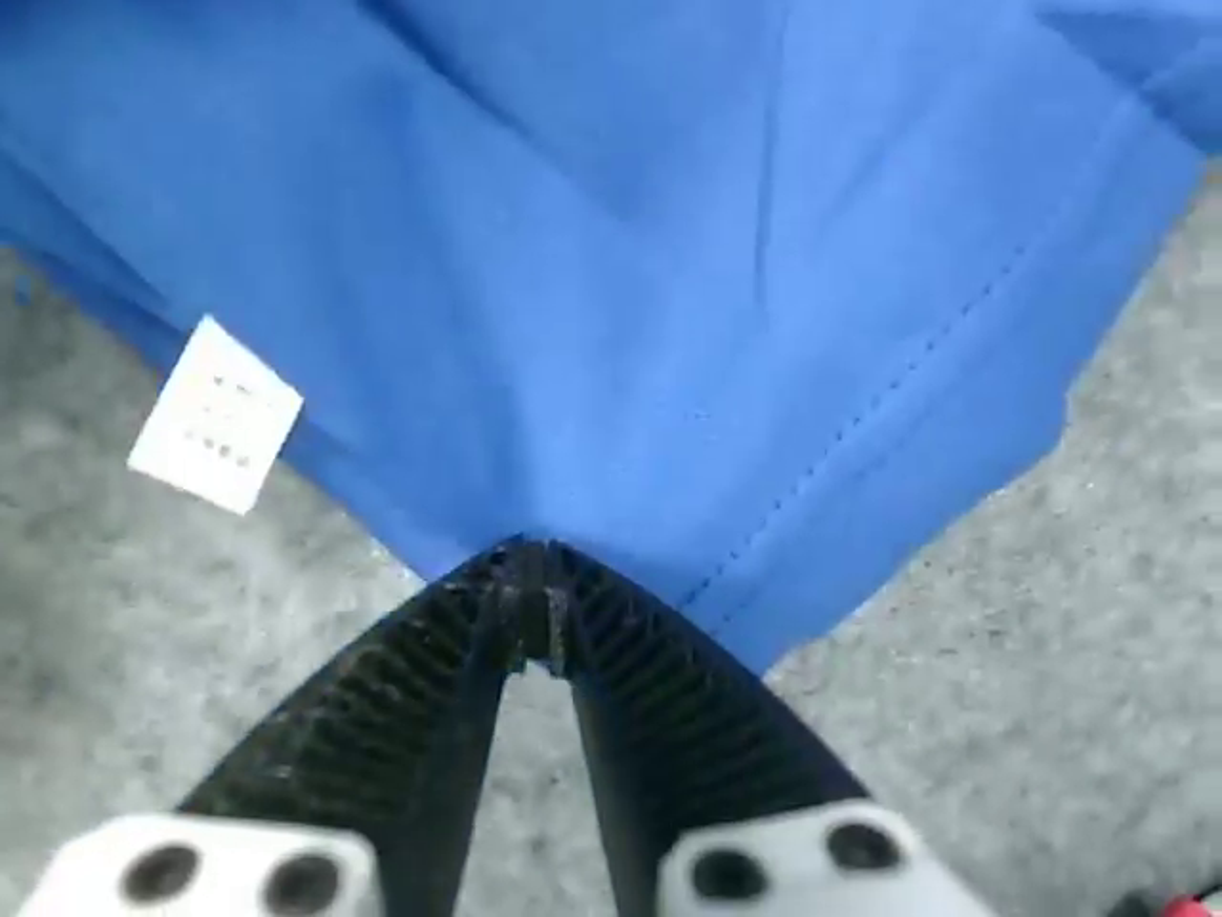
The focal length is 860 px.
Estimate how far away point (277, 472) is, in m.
0.139
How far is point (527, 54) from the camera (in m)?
0.123
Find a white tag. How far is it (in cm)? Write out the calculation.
Pixel: (218, 413)
Edges: (186, 490), (253, 355)
Apparent span = √((253 - 186)² + (490 - 355)²) = 151 px
Physical span ≈ 2.4 cm
Distance = focal length × physical span / apparent span = 860 × 2.4 / 151 = 13.7 cm
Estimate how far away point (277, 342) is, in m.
0.131
